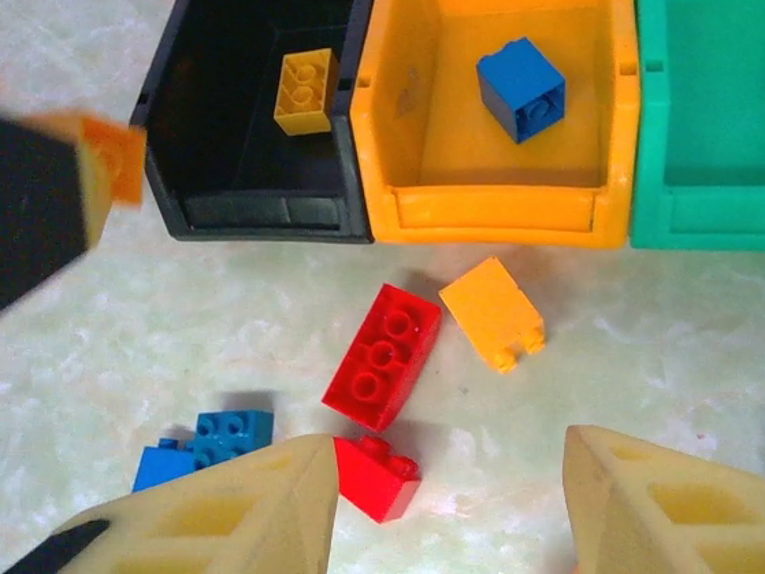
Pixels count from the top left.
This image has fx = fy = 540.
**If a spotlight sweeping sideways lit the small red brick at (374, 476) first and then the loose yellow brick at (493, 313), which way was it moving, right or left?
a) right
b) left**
a) right

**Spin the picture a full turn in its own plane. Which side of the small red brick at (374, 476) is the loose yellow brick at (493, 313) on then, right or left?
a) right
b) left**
a) right

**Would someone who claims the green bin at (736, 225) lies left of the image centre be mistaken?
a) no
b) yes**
b) yes

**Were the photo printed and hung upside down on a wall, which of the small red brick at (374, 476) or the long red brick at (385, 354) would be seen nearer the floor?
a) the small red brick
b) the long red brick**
b) the long red brick

